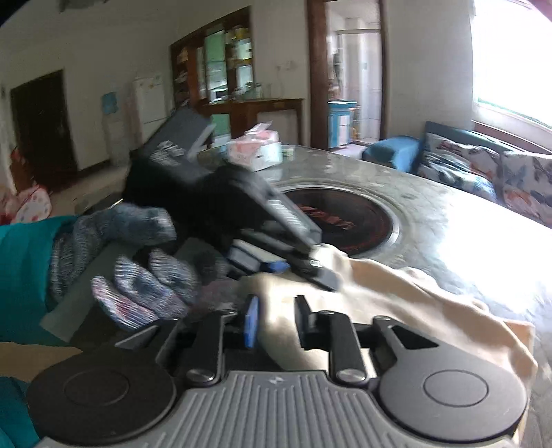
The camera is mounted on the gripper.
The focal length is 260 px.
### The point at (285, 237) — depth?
0.18 meters

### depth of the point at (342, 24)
3.05 meters

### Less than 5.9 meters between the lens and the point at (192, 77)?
yep

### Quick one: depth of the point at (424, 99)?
1.60 meters

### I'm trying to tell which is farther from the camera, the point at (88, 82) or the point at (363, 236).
the point at (88, 82)

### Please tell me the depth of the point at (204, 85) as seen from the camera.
3.78 meters

